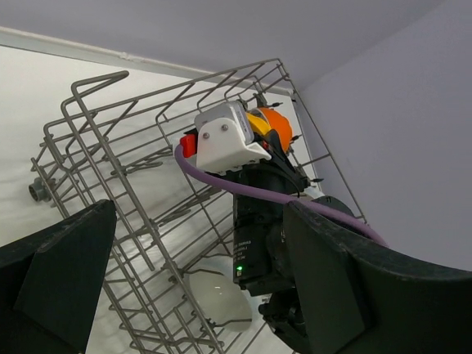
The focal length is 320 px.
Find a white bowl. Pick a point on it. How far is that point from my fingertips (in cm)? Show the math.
Where the fingertips would meet: at (199, 203), depth ≈ 14.9 cm
White bowl: at (217, 296), depth ≈ 49.3 cm
Ahead = object depth - fingertip depth = 49.3 - 14.9 = 34.4 cm
Right of the fingertips ≈ 1.3 cm
Down from the fingertips ≈ 18.2 cm
Straight-line distance = √(ahead² + right² + down²) = √(34.4² + 1.3² + 18.2²) = 38.9 cm
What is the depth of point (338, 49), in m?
0.77
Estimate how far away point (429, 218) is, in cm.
71.3
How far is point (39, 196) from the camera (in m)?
0.42
